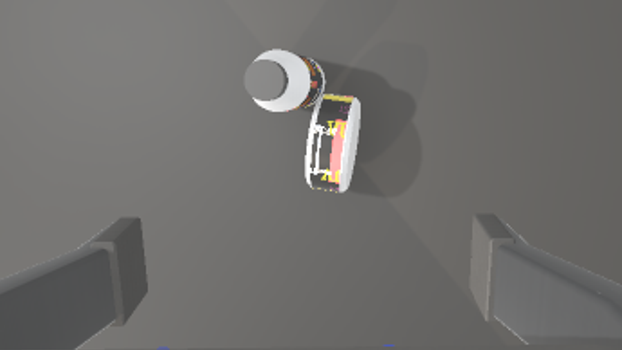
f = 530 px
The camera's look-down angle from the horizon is 76°.
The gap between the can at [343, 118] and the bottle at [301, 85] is 0.6 cm.
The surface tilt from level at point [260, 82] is 0°.
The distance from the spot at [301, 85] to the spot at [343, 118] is 4.5 cm.
